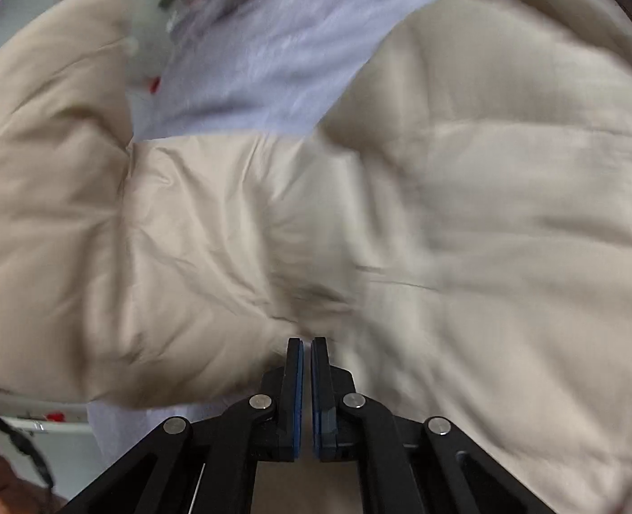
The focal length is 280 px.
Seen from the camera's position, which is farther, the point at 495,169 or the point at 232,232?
the point at 232,232

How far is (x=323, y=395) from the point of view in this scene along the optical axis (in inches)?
2.90

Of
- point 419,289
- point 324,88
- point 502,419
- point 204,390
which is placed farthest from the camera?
point 324,88

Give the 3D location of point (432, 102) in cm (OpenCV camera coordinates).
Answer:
(4.7, -6.3, 9.2)

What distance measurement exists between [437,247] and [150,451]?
0.11 meters

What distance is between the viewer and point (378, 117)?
10.8 centimetres

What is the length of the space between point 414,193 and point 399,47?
7.1 centimetres

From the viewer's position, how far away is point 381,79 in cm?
10.4

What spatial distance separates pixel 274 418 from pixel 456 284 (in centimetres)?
7.1

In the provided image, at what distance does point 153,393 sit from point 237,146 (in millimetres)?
153

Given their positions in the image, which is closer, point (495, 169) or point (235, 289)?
point (495, 169)

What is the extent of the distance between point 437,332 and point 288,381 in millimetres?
51

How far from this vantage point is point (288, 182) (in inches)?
5.25

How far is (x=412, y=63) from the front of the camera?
0.09m

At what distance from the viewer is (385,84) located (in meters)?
0.10

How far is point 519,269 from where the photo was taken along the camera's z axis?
0.07 meters

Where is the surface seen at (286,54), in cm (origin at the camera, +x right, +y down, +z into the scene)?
(-3.0, -22.5, 24.7)

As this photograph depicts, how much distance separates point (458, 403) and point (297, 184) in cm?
11.4

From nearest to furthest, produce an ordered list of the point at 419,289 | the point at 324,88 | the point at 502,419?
the point at 502,419 < the point at 419,289 < the point at 324,88

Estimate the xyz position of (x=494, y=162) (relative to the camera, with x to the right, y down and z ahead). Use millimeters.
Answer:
(61, -33, 77)

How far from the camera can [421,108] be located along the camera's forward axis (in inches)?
3.75

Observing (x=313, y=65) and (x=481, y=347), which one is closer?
(x=481, y=347)

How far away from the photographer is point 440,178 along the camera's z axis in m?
0.09
